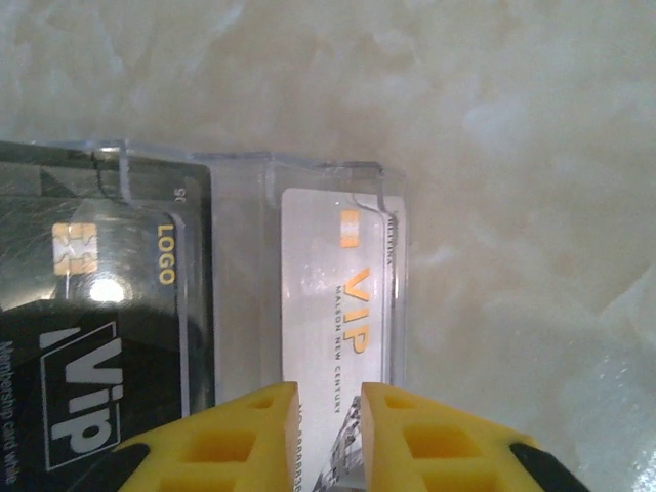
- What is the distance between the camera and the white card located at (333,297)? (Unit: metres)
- 0.117 m.
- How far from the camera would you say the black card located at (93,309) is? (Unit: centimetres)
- 8.9 cm.
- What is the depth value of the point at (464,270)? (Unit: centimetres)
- 14.0 cm.
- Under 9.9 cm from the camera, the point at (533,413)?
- No.
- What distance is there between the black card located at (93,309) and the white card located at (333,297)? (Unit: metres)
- 0.061 m.
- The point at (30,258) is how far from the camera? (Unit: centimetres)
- 8.1 cm.
